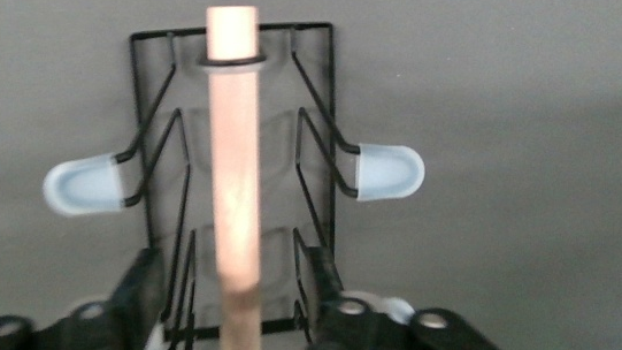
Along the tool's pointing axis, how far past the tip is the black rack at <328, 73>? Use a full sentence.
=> The forward distance from the fingertips along the tool axis to the black rack at <328, 73> is 15.0 cm.
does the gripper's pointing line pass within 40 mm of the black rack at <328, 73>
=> no
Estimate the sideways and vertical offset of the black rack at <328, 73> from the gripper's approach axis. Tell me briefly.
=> You'd move 5.5 cm to the right and 8.2 cm up.
